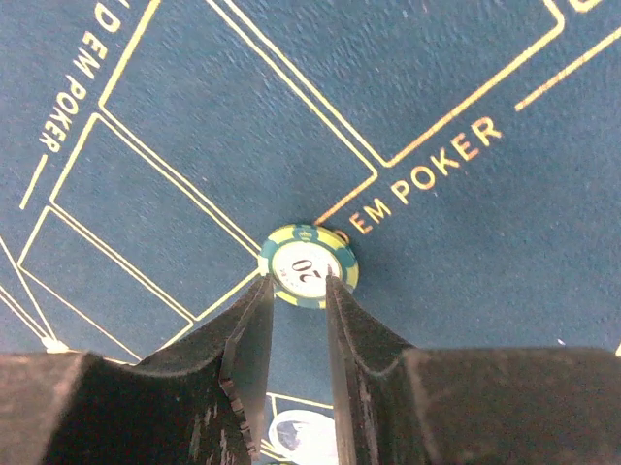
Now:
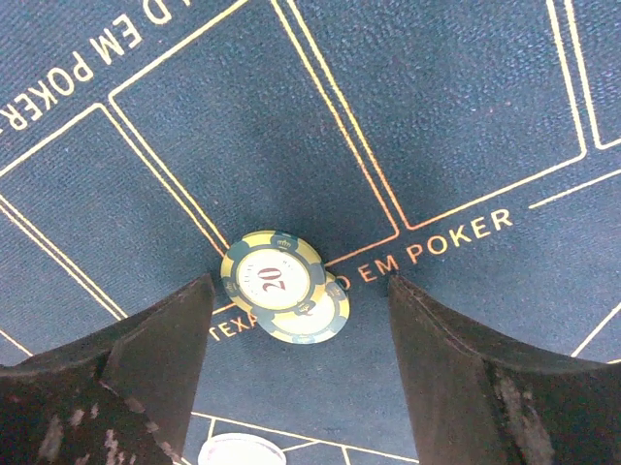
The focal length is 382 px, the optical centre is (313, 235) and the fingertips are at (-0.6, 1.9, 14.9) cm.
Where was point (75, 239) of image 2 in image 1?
[117, 236]
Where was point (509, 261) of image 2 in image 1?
[515, 179]
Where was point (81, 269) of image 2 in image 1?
[130, 262]
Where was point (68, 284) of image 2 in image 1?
[124, 277]
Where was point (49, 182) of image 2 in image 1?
[87, 190]
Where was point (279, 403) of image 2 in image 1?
[325, 376]
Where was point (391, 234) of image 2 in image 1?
[369, 176]
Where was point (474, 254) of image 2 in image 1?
[470, 180]
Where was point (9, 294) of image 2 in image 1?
[90, 291]
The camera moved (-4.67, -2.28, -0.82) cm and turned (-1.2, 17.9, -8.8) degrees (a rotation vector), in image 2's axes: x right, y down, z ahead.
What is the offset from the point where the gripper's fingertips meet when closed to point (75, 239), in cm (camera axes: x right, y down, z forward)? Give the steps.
Match in image 1: (117, 236)
Lens distortion: small
Corrected for the turn = (117, 236) rotated by (1.2, -17.9, 8.8) degrees = (-66, 179)
Parallax in x = -66 - 75 = -141 px
Pixels from centre = -66 - 313 = -379 px
Depth = (focal length * move right - pixels from centre * move ahead) / parallax = (382 * (-4.67) - (-379) * (-0.82)) / (-141) = (-1783.94 - 310.78) / (-141) = -2094.72 / (-141) = 14.9 cm
Right of the camera ≈ -9.5 cm
Down from the camera ≈ 0.2 cm
From the fingertips = (right, down, depth) - fingertips = (-9.5, 0.2, 14.9) - (-0.6, 1.9, 14.9) = (-8.9, -1.7, 0.0) cm
Is that point where the fingertips would close? no
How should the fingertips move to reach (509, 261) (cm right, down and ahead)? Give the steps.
Match in image 1: (515, 179)
Lens distortion: small
Corrected for the turn = (515, 179) rotated by (1.2, -17.9, 8.8) degrees = (387, 197)
Parallax in x = 387 - 509 = -122 px
Pixels from centre = 387 - 313 = 74 px
Depth = (focal length * move right - pixels from centre * move ahead) / parallax = (382 * (-4.67) - 74 * (-0.82)) / (-122) = (-1783.94 - (-60.68)) / (-122) = -1723.26 / (-122) = 14.1 cm
Right of the camera = (x - centre x) * depth / focal length = (509 - 313) * 14.1 / 382 = 7.2 cm
Down from the camera = (y - centre y) * depth / focal length = (261 - 235) * 14.1 / 382 = 1.0 cm
From the fingertips = (right, down, depth) - fingertips = (7.2, 1.0, 14.1) - (-0.6, 1.9, 14.9) = (7.8, -0.9, -0.8) cm
Is that point where the fingertips would close? no
